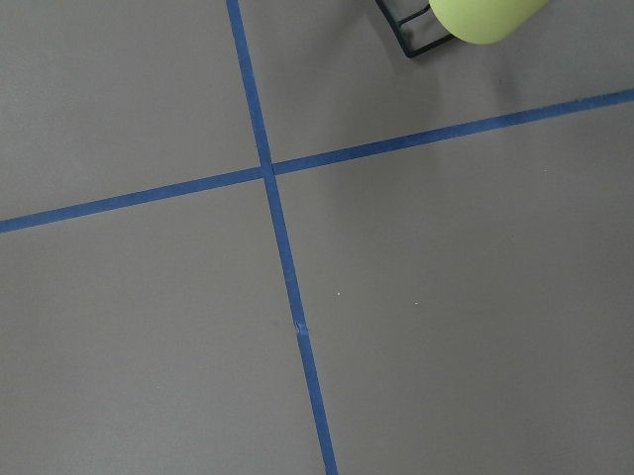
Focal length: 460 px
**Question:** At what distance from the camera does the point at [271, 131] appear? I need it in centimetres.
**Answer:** 38.3

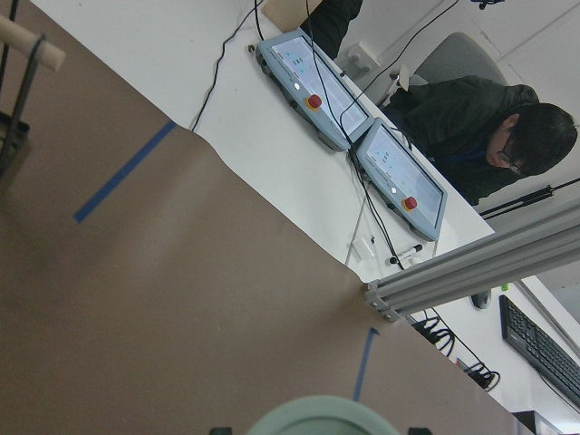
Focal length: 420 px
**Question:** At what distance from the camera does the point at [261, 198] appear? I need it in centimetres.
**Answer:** 58.0

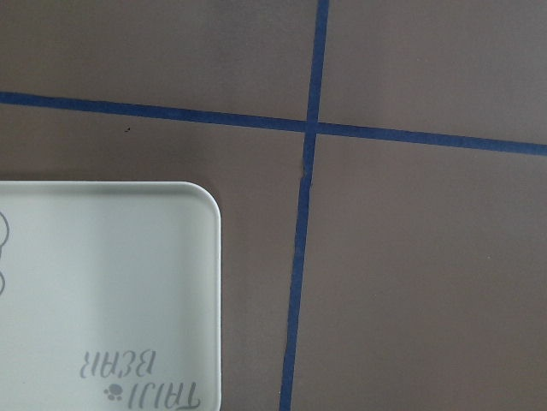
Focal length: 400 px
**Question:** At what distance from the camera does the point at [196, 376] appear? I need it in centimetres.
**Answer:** 35.1

